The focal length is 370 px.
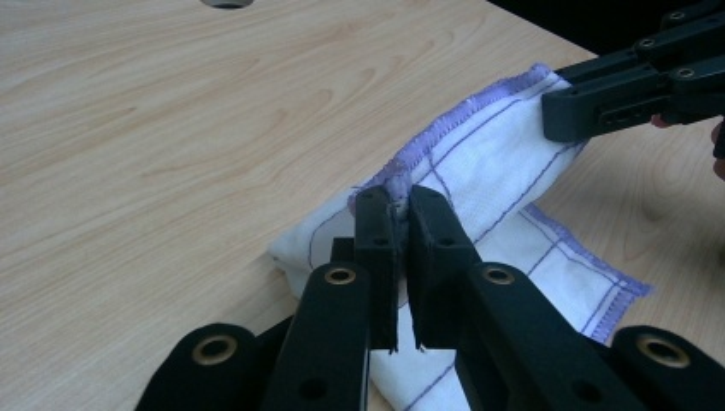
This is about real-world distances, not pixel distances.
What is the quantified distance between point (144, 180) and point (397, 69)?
209 millimetres

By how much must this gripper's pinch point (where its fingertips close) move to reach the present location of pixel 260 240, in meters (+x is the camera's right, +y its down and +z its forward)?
(-0.062, 0.010, 0.077)

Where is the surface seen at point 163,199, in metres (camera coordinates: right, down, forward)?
(-0.107, -0.003, 0.198)

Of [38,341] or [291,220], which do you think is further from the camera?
[291,220]

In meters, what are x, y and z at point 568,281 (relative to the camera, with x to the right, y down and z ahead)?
(0.110, 0.040, 0.197)

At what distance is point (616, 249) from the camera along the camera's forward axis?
0.723 ft

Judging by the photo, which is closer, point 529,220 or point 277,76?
point 529,220

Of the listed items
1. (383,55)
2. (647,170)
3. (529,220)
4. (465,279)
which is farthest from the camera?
(383,55)

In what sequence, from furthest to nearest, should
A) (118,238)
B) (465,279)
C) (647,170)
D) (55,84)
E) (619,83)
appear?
(647,170) > (55,84) > (118,238) > (619,83) > (465,279)

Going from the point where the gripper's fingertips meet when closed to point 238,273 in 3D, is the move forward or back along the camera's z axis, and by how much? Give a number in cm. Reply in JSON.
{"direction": "forward", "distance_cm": 6.5}

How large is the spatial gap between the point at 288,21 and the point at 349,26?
56 mm

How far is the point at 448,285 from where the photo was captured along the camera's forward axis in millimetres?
76

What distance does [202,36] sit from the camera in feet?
0.99

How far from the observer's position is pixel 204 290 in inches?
6.73

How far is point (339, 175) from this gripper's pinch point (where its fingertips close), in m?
0.12

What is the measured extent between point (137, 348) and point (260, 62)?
0.722 feet

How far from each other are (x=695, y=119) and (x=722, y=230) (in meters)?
0.16

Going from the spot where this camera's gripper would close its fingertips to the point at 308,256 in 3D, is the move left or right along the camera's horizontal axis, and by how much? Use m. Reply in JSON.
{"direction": "left", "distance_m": 0.031}

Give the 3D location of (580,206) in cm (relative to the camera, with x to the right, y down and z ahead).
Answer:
(14.1, 0.0, 23.9)

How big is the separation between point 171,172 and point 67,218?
5.4cm

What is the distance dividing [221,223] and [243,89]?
11.8 cm

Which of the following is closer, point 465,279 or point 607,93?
point 465,279

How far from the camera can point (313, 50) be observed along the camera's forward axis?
31.1 cm

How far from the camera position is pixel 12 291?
0.16 m

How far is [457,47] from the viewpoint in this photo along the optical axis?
34.9 cm

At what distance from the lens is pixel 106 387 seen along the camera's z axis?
0.14m

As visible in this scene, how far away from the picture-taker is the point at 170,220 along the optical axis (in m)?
0.19
